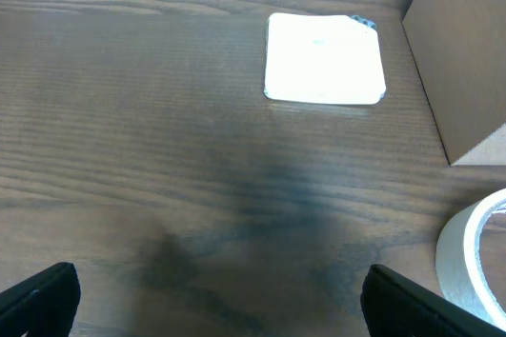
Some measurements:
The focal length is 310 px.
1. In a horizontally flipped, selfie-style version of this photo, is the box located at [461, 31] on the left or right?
left
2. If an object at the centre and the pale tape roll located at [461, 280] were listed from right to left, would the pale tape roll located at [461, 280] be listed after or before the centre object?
before
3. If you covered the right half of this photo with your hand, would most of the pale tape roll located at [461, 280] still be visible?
no
